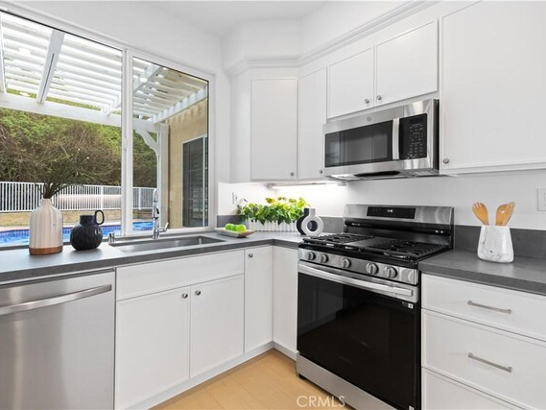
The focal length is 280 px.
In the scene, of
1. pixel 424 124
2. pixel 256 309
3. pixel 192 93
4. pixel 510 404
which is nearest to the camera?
pixel 510 404

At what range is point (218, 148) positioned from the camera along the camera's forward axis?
2832 millimetres

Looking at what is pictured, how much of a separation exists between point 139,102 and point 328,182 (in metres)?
1.78

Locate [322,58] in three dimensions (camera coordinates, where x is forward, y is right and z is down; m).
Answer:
(2.34, 0.41, -1.20)

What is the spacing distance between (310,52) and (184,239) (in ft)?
6.23

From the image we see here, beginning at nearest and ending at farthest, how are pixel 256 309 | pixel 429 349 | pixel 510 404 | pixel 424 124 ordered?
pixel 510 404, pixel 429 349, pixel 424 124, pixel 256 309

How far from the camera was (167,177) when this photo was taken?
8.28 feet

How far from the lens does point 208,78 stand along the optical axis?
281 cm

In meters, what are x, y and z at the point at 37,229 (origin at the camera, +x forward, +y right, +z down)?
(1.54, -1.30, 0.14)

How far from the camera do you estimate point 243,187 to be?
296cm

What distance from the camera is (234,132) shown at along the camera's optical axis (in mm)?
2808

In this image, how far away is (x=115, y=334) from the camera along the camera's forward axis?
59.7 inches

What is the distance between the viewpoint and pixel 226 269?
204 centimetres

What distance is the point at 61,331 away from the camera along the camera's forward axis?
1.34m

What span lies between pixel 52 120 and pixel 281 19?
1.99 metres

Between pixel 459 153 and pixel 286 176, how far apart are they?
129 cm

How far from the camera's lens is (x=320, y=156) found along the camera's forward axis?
2353mm

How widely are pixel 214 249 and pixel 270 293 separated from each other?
671mm

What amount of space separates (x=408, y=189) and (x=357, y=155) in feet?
1.59

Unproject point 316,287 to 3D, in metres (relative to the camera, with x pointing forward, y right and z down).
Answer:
(1.95, 0.29, 0.56)

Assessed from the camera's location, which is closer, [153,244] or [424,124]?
[424,124]

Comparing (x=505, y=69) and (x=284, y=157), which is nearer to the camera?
(x=505, y=69)
